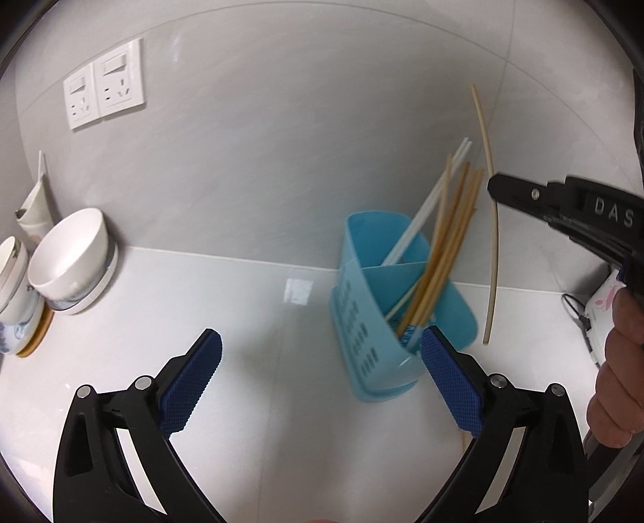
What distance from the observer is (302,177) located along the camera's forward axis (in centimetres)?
26.3

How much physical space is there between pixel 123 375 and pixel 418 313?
34.9cm

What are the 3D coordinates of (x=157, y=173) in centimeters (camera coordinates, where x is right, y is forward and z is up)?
(-21.1, 25.7, 11.9)

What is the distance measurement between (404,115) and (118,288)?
1.493 feet

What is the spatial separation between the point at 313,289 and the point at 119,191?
0.336 metres

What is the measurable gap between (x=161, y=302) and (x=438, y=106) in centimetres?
41.7

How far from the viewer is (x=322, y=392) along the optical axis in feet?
0.807

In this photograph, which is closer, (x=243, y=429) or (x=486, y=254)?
(x=243, y=429)

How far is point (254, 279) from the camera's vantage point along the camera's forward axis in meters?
0.343

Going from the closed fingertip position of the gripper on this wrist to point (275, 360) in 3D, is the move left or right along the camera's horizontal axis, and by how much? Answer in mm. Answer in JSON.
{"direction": "left", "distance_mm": 50}

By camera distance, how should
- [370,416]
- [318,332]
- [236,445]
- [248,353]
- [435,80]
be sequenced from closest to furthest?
[435,80] < [236,445] < [370,416] < [248,353] < [318,332]

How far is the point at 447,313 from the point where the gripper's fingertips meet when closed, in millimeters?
138

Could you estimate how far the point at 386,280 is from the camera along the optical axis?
0.219m

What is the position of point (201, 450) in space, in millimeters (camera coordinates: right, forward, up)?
(-122, 181, -192)

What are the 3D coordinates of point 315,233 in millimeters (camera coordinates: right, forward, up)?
(-4, 320, 41)

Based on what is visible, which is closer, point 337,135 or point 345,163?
point 337,135

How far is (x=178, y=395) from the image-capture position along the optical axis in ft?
0.217

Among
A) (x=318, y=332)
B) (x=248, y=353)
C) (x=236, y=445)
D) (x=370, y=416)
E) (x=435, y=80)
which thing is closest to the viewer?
(x=435, y=80)

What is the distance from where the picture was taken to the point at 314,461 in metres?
0.191

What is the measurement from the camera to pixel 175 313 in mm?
289

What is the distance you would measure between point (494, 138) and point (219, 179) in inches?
12.74

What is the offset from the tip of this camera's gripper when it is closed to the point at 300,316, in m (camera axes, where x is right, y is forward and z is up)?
(-0.024, 0.180, -0.031)

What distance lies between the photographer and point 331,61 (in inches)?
6.66

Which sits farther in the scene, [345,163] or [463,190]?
[345,163]

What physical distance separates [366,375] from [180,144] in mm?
322

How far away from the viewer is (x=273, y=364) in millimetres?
263

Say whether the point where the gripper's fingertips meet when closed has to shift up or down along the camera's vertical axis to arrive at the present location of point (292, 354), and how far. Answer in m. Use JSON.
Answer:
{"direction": "down", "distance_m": 0.069}
